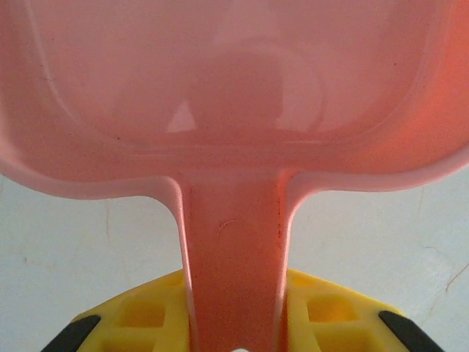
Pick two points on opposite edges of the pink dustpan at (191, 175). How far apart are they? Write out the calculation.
Real span ≈ 8.9 cm
Opposite edges: (6, 175), (442, 175)
Span in the image = 442 - 6 = 436 px
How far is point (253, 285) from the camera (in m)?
0.066
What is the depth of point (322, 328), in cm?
6.1
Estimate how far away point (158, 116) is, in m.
0.089
